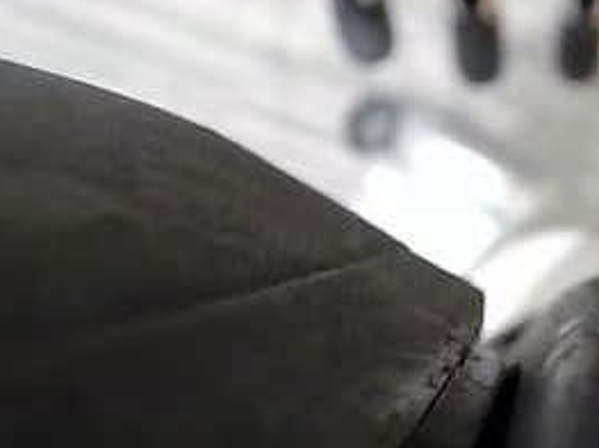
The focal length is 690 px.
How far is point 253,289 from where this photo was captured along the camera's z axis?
0.242ft

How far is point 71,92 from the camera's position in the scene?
0.319ft

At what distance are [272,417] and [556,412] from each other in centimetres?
2.4

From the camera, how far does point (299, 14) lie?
1.927ft

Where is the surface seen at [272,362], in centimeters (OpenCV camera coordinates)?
(-0.2, 1.2, 6.5)

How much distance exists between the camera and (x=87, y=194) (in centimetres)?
7.3

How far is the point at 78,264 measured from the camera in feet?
0.203

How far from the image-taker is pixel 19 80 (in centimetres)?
9.1

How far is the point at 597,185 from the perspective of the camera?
1.882 feet

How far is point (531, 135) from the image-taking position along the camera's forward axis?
576 mm

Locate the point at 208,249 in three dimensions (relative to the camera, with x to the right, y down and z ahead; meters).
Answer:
(-0.009, 0.002, 0.077)

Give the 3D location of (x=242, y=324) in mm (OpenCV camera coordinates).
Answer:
(-5, 9, 67)

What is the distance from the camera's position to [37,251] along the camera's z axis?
0.199 feet
